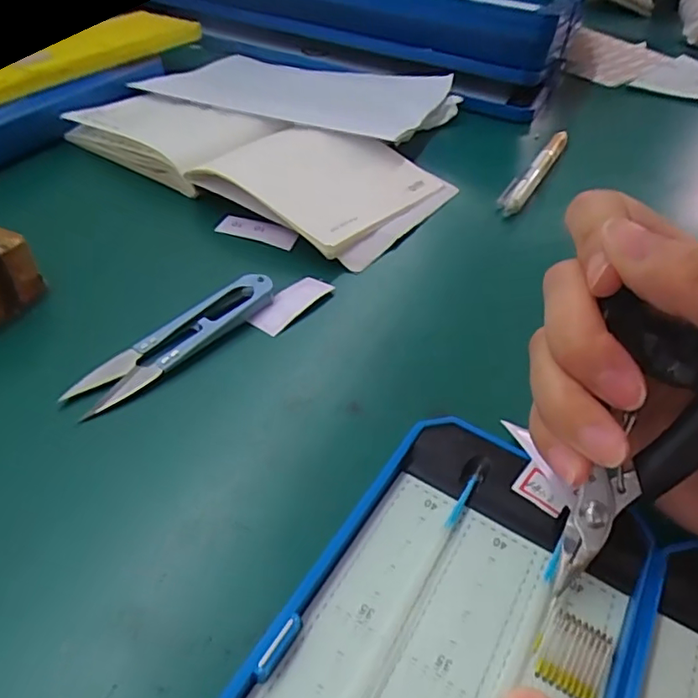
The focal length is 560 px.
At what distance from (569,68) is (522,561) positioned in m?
0.584

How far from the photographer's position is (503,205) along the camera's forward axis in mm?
361

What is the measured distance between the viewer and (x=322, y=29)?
1.776ft

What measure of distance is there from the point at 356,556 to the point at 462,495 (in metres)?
0.043

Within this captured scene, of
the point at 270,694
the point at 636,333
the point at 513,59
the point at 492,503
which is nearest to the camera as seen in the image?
the point at 270,694

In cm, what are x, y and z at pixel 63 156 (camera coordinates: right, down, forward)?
(-19.9, -13.4, 39.2)

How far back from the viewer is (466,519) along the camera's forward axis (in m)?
0.192

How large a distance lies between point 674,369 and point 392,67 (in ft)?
1.527

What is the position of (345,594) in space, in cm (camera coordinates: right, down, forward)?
(-0.1, 7.5, 17.1)

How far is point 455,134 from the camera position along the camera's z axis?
1.540 feet

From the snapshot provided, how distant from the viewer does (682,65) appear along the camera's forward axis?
0.588 meters

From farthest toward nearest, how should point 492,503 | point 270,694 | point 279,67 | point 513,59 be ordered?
point 279,67
point 513,59
point 492,503
point 270,694

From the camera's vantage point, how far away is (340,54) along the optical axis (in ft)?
1.818

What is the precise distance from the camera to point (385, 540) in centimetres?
18.4

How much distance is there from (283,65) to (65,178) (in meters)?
0.252

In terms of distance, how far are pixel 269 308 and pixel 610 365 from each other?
6.34 inches

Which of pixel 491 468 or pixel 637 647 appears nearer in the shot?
pixel 637 647

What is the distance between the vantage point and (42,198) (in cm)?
40.1

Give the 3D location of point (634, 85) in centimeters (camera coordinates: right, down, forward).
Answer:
(28.6, -26.4, 56.3)

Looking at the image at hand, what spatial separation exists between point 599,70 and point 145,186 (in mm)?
494

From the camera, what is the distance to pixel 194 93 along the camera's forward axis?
437 mm

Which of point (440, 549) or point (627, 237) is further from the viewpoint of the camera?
point (440, 549)

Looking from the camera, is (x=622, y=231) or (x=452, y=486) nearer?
(x=622, y=231)
